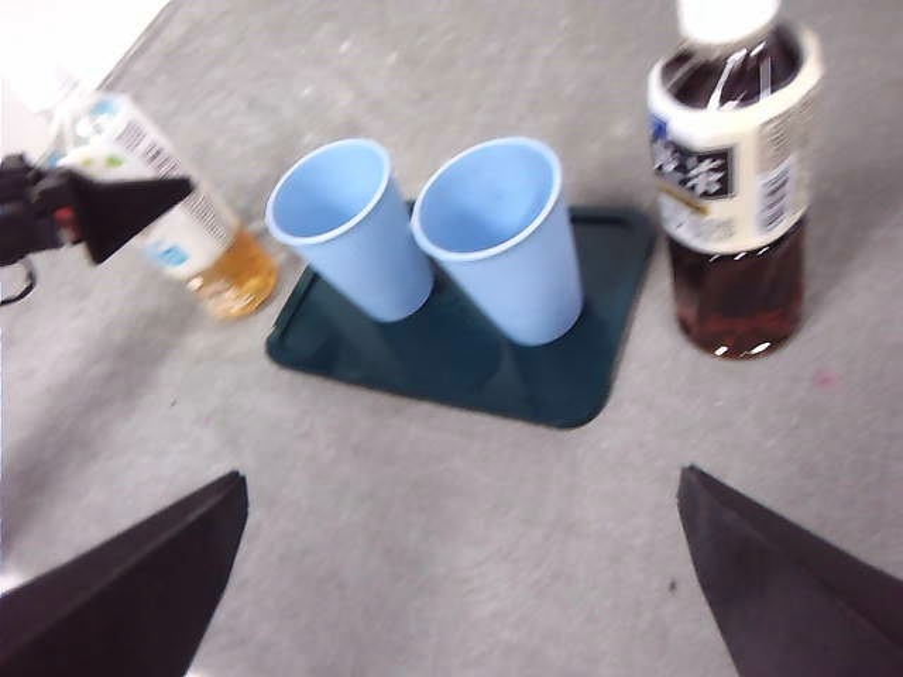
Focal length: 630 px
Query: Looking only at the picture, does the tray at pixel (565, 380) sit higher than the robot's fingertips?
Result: Yep.
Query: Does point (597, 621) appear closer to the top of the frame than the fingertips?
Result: Nope.
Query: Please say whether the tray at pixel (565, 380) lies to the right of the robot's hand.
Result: Yep.
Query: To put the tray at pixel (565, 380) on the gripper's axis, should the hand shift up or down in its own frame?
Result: Down.
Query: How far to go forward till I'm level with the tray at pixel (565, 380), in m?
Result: 0.245 m.
